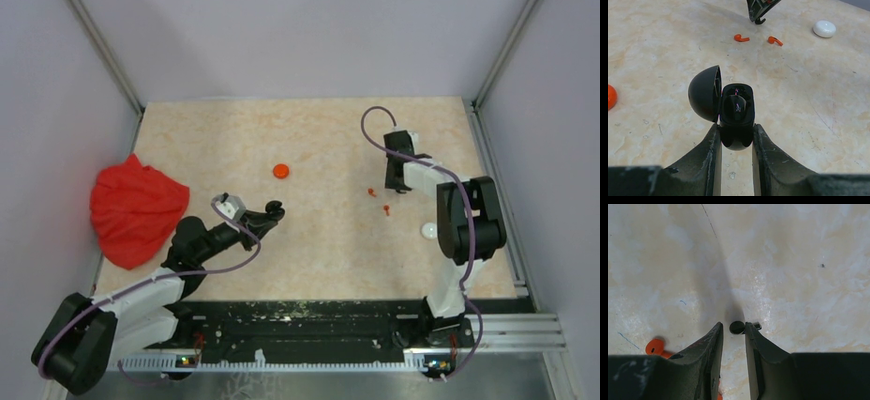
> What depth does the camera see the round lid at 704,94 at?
11.7 centimetres.
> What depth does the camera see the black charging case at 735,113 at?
12.2 centimetres.
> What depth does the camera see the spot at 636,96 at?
33.8 centimetres.
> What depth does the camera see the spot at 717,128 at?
14.2 centimetres.
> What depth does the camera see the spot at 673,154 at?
28.4 centimetres.
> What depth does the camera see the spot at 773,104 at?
35.4 centimetres.
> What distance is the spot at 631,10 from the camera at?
49.0 centimetres.
